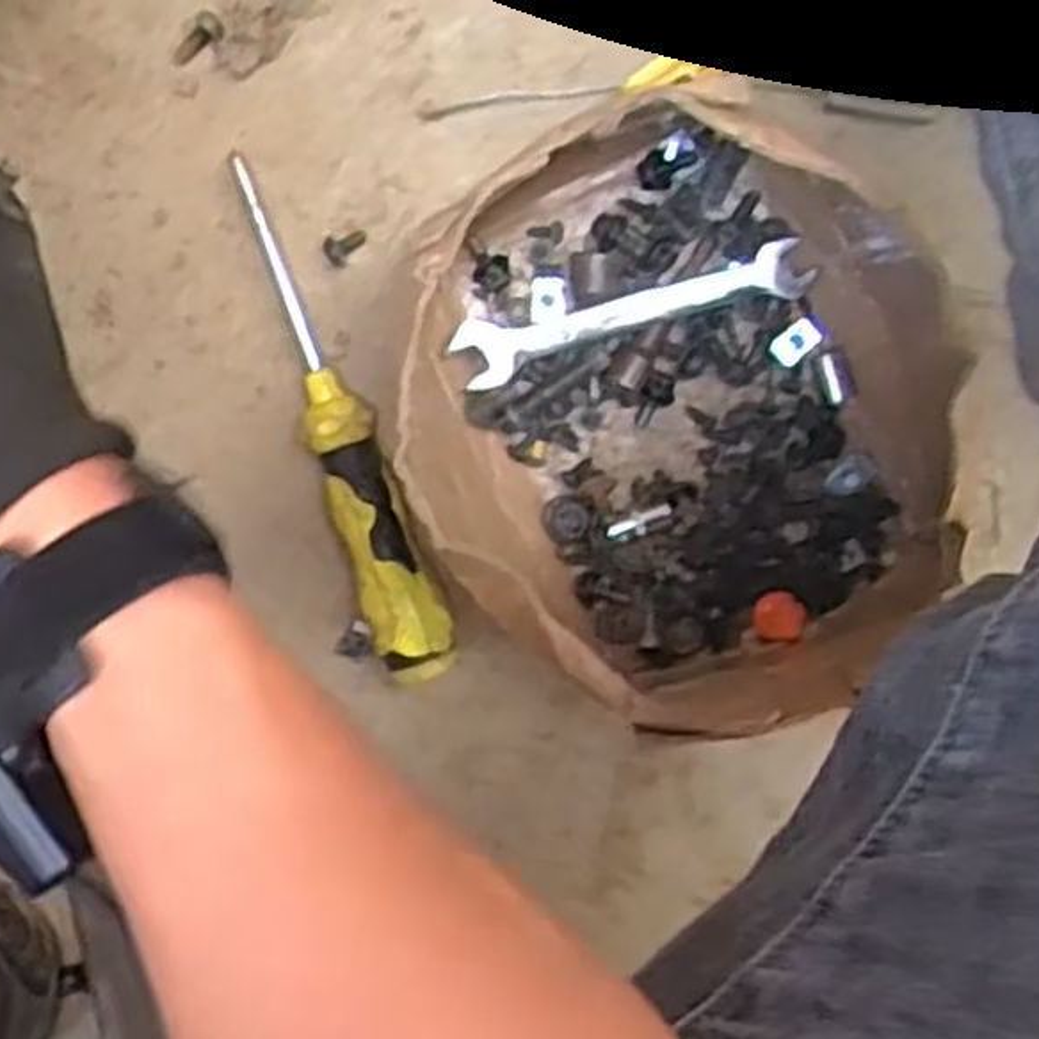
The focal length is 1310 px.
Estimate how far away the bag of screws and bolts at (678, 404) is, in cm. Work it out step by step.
Edge pixels: (686, 81), (686, 736)
Actual span across the line of sight ≈ 22.6 cm
Apparent span = 736 - 81 = 655 px
Distance from the camera = focal length × actual span / apparent span = 1310 × 22.6 / 655 = 45.2 cm
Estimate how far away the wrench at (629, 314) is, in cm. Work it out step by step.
Edge pixels: (447, 351), (793, 247)
Actual span across the line of sight ≈ 13.3 cm
Apparent span = √((793 - 447)² + (351 - 247)²) = 361 px
Distance from the camera = focal length × actual span / apparent span = 1310 × 13.3 / 361 = 48.3 cm
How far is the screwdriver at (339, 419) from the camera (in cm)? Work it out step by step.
Edge pixels: (243, 156), (356, 658)
Actual span across the line of sight ≈ 19.2 cm
Apparent span = √((356 - 243)² + (658 - 156)²) = 515 px
Distance from the camera = focal length × actual span / apparent span = 1310 × 19.2 / 515 = 48.8 cm
